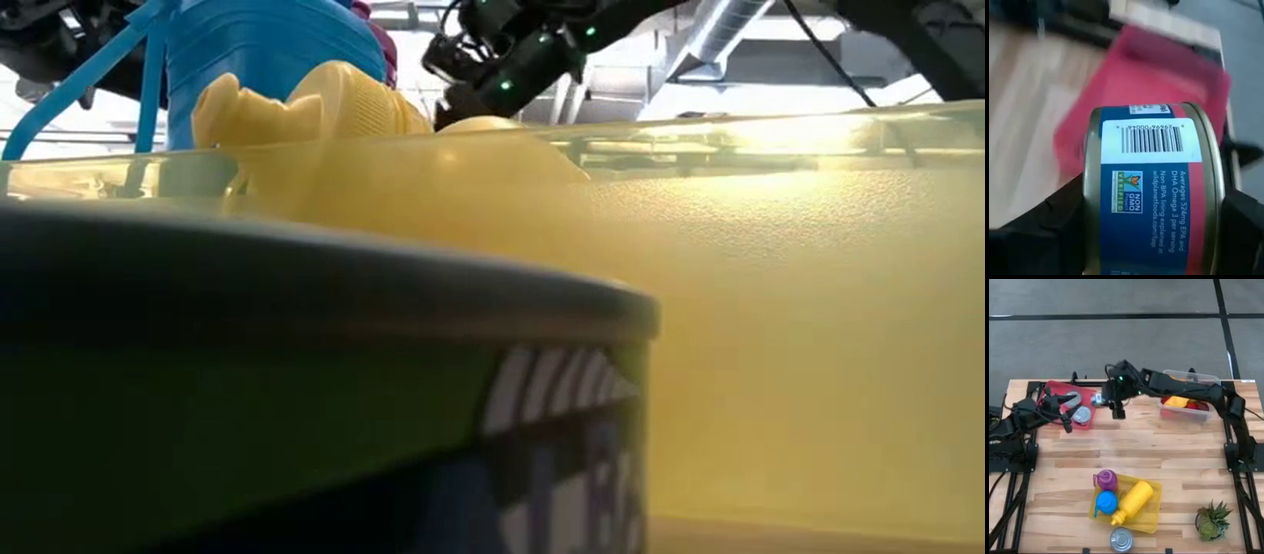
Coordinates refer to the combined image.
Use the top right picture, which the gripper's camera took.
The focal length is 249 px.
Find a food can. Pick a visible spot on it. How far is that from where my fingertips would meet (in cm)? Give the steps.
Where the fingertips would meet: pixel (1142, 180), depth ≈ 10.9 cm
Food can: pixel (1152, 190), depth ≈ 7.6 cm
Ahead = object depth - fingertip depth = 7.6 - 10.9 = -3.3 cm
Right of the fingertips ≈ 0.0 cm
Down from the fingertips ≈ -0.2 cm
Total distance = sqrt(ahead^2 + right^2 + down^2) = sqrt((-3.3)^2 + 0.0^2 + (-0.2)^2) = 3.3 cm
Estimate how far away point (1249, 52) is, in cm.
216.5
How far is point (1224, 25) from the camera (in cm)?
225.8
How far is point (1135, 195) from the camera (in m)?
0.077
